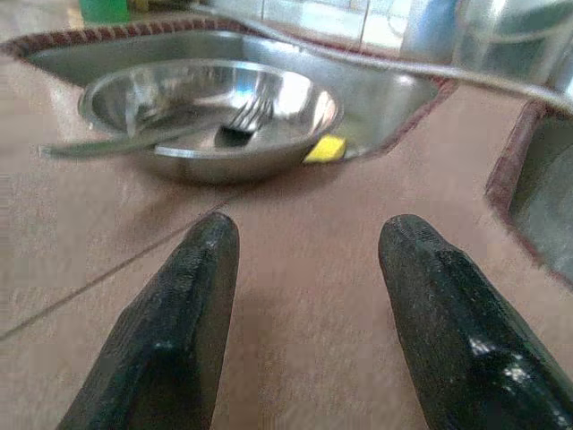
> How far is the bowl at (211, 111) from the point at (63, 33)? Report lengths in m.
0.310 m.
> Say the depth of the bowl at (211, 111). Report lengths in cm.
25.7 cm.
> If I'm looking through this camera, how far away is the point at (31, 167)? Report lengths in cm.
18.6 cm.
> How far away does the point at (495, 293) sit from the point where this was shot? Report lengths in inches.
2.5 in.
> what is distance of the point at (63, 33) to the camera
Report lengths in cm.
43.2 cm.
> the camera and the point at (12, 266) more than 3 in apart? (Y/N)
Y.
